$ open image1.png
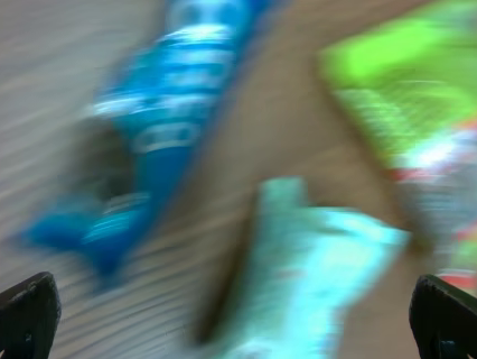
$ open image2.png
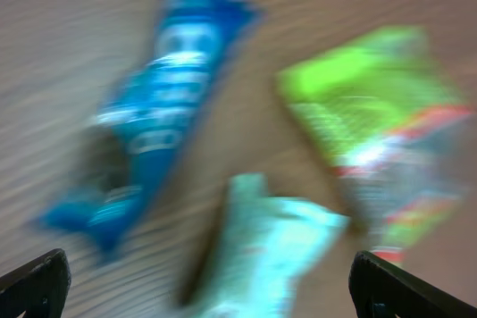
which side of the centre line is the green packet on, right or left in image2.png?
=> right
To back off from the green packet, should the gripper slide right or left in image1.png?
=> left
